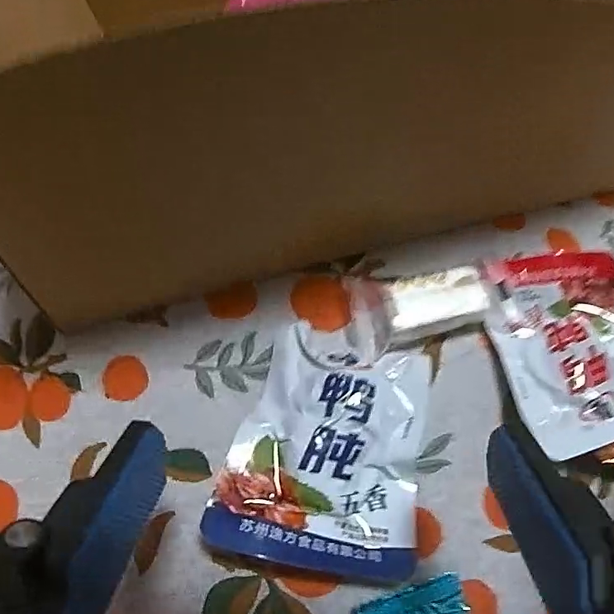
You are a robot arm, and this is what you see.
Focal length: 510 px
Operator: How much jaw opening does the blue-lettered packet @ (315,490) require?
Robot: 6.0 cm
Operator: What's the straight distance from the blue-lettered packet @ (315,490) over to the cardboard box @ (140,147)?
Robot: 11.3 cm
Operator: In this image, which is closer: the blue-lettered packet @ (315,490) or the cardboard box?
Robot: the cardboard box
